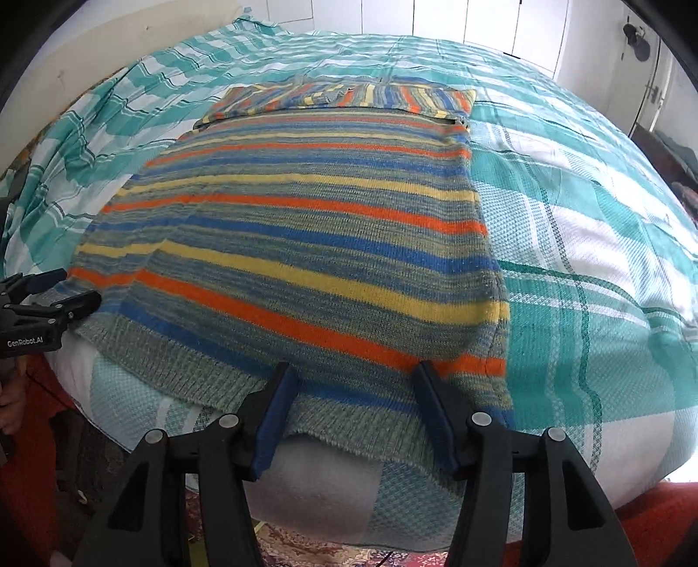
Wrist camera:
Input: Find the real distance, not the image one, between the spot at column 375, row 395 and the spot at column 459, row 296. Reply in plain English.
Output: Around 2.4 inches.
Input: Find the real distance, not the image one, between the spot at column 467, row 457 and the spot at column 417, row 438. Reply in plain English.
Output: Around 1.1 inches.
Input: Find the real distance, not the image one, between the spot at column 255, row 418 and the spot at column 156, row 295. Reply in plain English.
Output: Around 4.2 inches.
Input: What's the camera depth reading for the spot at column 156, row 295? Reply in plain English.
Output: Estimated at 5.0 inches.
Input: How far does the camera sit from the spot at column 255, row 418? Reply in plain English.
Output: Close to 3.0 inches.
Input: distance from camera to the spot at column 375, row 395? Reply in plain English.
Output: Depth: 4.0 inches.
